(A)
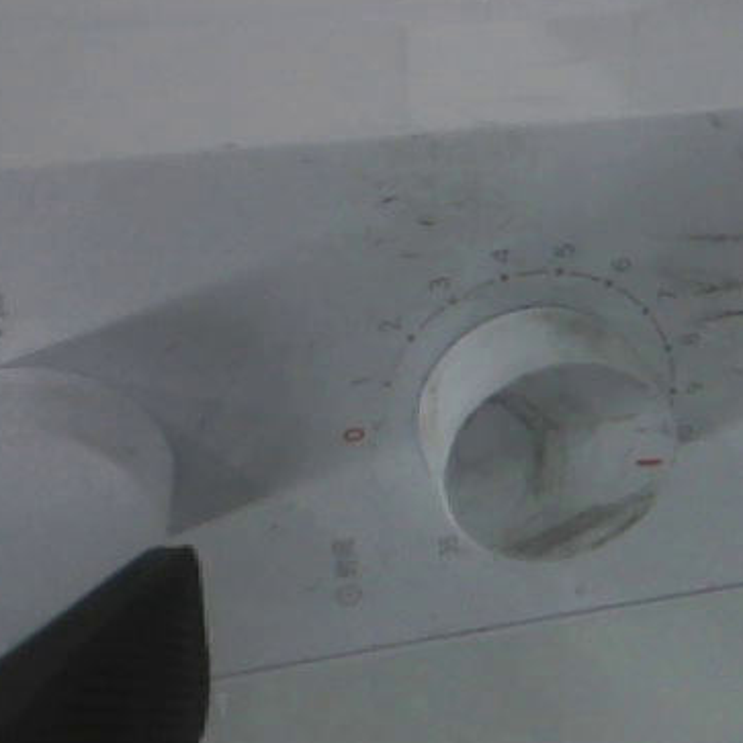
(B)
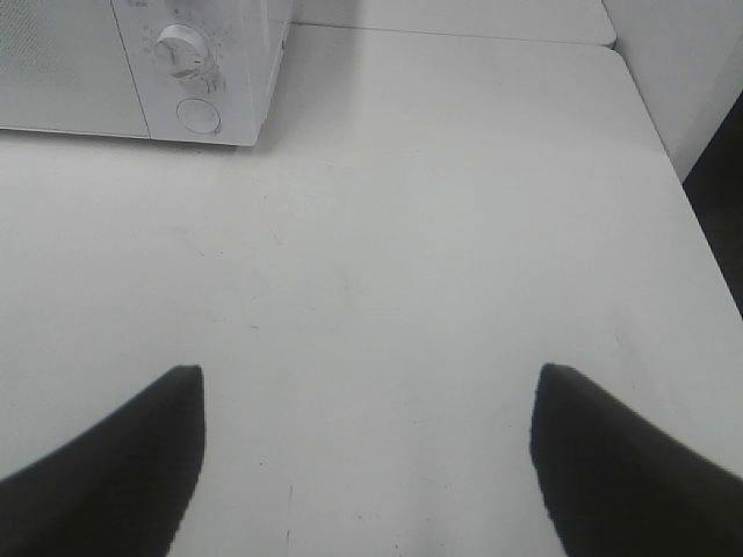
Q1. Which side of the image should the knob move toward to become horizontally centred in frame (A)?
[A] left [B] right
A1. A

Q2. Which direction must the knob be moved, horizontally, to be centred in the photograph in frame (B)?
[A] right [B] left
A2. A

